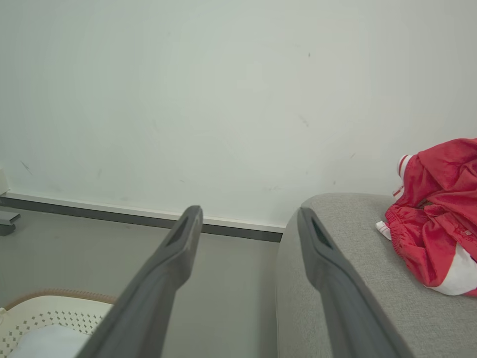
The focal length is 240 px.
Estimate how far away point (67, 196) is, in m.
0.843
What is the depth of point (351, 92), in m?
0.626
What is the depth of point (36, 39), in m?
0.613
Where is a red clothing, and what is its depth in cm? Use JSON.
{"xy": [472, 223], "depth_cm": 27.5}
